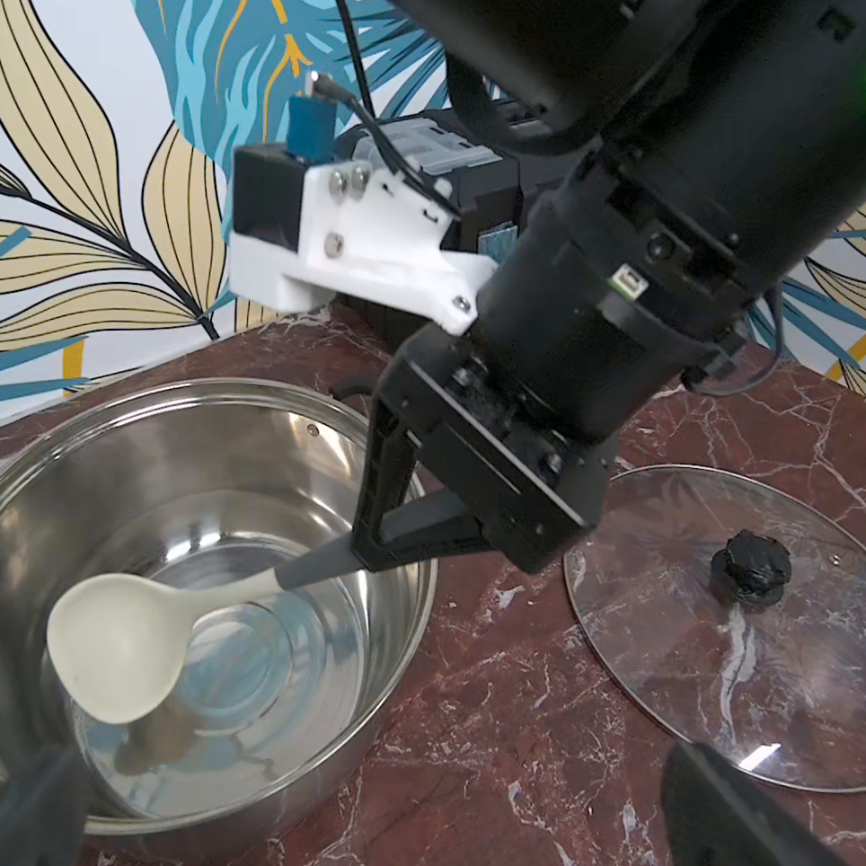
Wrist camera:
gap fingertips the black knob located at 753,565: 40.2cm
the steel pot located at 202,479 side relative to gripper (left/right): Left
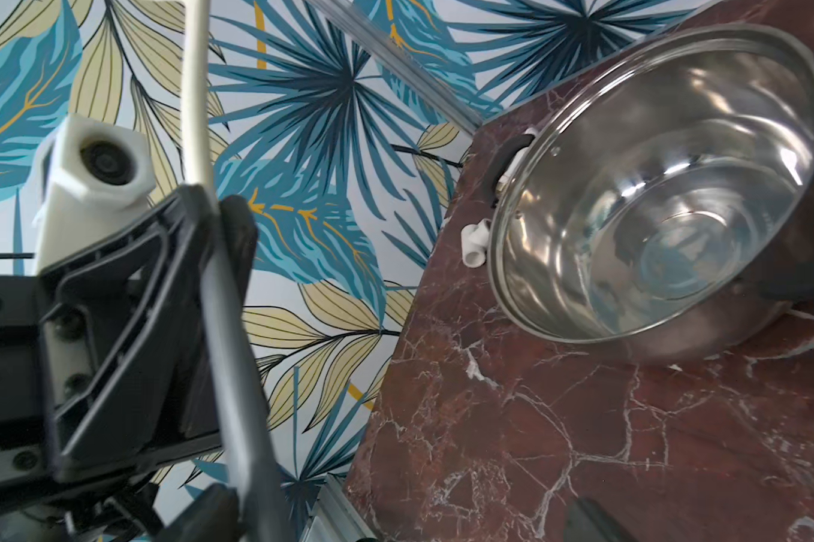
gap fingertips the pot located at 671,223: 41.9cm
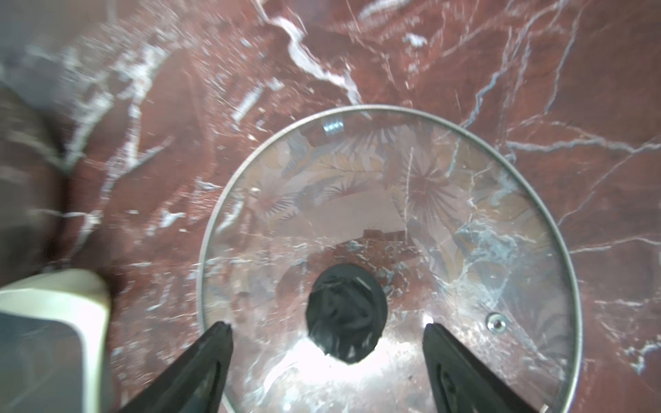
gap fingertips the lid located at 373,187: 9.7cm
